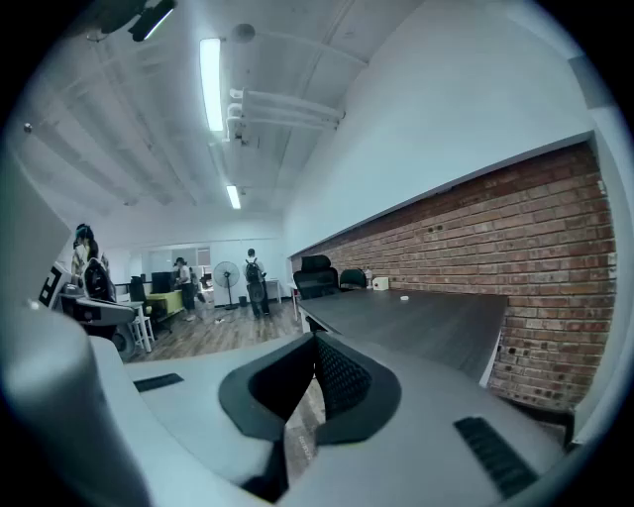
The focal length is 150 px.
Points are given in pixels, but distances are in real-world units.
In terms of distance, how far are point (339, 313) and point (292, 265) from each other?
4.05m

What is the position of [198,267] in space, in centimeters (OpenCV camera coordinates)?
(-375.9, 38.4, 402.0)

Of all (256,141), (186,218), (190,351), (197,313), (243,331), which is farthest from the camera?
(186,218)

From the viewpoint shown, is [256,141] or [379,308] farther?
[256,141]

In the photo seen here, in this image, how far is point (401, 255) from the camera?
46.12 inches

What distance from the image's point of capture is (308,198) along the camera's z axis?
9.003ft

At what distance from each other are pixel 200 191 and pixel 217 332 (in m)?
3.82

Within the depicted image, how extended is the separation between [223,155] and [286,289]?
406.3 centimetres

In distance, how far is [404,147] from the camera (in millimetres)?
868

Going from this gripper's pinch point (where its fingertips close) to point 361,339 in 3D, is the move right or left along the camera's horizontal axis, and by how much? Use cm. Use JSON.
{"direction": "right", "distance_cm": 17.4}

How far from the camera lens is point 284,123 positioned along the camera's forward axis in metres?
1.46

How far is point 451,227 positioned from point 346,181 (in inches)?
46.99

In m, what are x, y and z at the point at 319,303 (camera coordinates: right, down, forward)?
(0.019, 0.368, 1.117)

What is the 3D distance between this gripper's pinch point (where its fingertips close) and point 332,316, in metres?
0.77

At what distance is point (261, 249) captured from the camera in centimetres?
462.2

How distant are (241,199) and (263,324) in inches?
130.58

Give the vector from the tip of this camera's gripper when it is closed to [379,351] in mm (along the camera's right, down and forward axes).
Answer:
(209, 253, 305)

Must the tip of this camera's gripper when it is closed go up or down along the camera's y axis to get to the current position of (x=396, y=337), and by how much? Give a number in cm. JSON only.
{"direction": "down", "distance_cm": 24.6}

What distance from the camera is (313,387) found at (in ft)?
3.39

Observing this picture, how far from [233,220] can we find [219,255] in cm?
121.5

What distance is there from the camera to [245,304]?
4.26m

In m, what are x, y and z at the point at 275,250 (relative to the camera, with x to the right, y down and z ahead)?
(-1.354, -0.189, 4.821)

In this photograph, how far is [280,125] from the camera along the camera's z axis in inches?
72.97

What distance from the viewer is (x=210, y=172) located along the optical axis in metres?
2.87

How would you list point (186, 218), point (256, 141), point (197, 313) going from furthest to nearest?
1. point (186, 218)
2. point (197, 313)
3. point (256, 141)

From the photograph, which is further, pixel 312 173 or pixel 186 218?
pixel 186 218
